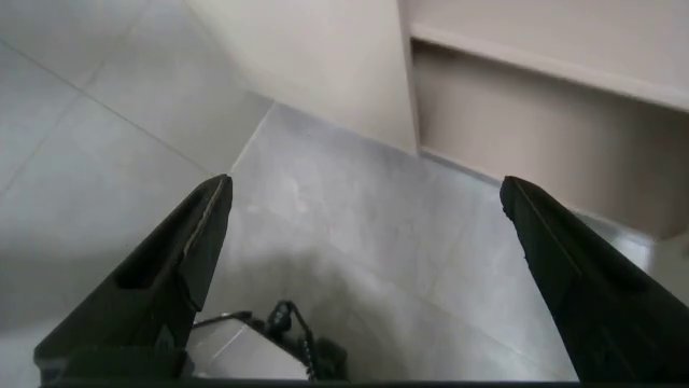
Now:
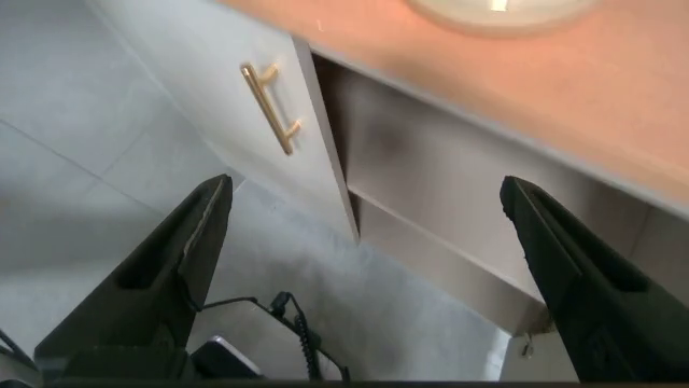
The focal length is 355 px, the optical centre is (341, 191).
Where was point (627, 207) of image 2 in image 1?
out of view
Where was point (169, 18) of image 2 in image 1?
out of view
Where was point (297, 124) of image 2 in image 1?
out of view
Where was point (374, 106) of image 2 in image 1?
out of view
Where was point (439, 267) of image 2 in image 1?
[534, 164]
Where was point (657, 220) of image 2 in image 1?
out of view
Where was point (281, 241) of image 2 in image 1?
[324, 173]
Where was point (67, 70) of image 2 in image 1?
out of view
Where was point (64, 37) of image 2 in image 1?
out of view
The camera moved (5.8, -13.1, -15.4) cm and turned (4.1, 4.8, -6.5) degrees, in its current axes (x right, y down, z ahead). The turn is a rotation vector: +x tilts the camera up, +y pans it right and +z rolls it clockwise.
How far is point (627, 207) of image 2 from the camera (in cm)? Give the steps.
Same point in image 1: out of view, so can't triangulate
Depth by eye: about 49.3 cm
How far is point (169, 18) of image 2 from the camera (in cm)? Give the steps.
Same point in image 1: out of view, so can't triangulate
Depth by eye: about 33.0 cm
